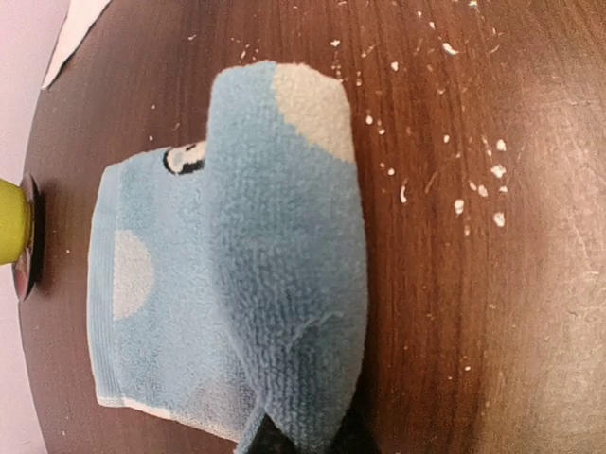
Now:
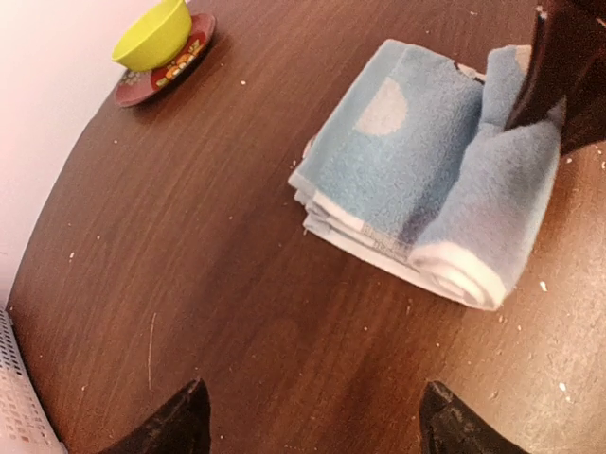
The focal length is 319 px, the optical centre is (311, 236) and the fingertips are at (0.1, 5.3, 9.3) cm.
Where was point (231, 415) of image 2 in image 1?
out of view
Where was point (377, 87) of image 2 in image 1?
[111, 254]
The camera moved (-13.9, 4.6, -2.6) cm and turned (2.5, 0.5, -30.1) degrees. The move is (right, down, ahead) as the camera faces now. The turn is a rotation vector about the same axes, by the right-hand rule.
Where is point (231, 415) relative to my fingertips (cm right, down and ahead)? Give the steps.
Same point in image 1: out of view, so can't triangulate
Depth ≈ 16.1 cm
Right of the camera ≈ -4.6 cm
Down from the camera ≈ 10.4 cm
From the fingertips = (right, down, depth) - fingertips = (-4.6, 10.4, 16.1) - (0.1, 5.3, 9.3) = (-4.7, 5.1, 6.8) cm
Between the fingers? no
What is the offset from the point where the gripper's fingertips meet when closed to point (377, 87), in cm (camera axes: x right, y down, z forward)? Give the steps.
Same point in image 1: (111, 254)
Lens distortion: too large to triangulate
Depth ≈ 16.7 cm
Right of the camera ≈ 3.8 cm
Down from the camera ≈ -8.6 cm
From the fingertips = (right, down, depth) - fingertips = (3.8, -8.6, 16.7) - (0.1, 5.3, 9.3) = (3.7, -13.9, 7.4) cm
Between the fingers? no
